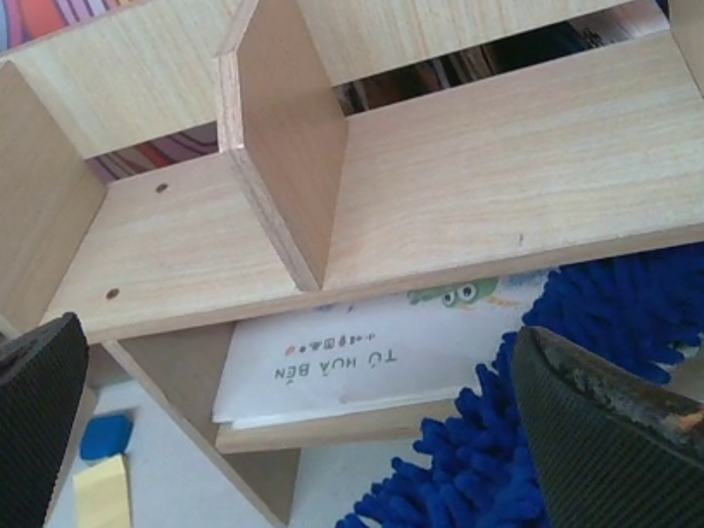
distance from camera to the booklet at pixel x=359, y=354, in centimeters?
43.9 centimeters from the camera.

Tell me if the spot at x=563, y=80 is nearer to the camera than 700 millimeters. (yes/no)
yes

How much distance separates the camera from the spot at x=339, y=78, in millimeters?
I'd estimate 396 millimeters.

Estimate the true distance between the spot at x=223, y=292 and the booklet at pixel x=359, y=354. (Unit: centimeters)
Looks like 12.1 centimeters.

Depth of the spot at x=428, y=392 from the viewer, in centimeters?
Somewhere near 40.5 centimeters.

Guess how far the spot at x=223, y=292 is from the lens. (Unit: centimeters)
The depth is 35.1 centimeters.

